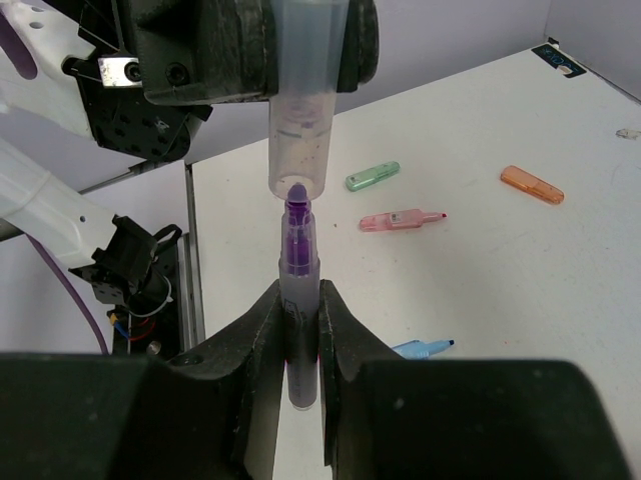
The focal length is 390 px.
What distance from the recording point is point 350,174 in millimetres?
622

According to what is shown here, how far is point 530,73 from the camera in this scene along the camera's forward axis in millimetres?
677

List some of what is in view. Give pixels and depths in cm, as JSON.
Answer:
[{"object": "salmon pen", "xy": [399, 219], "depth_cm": 53.6}, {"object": "purple pen", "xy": [296, 262], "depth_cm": 10.3}]

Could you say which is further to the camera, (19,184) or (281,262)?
(19,184)

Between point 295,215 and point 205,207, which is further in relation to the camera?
point 205,207

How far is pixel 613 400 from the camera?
1.221 feet

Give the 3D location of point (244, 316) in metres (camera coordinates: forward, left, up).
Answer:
(0.105, 0.020, -0.019)

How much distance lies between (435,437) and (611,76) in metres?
0.83

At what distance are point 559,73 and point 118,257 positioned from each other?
29.08 inches

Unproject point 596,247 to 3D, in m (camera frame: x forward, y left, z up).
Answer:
(0.466, -0.331, -0.002)

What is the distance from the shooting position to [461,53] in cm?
74.1

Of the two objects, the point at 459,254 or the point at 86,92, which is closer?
the point at 86,92

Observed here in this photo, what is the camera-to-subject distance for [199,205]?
65.3 centimetres

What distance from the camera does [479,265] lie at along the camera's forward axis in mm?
484

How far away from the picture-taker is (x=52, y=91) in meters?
0.23

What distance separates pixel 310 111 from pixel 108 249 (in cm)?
42.5

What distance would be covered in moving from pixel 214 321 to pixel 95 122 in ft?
1.06

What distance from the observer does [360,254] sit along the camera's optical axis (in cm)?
53.1
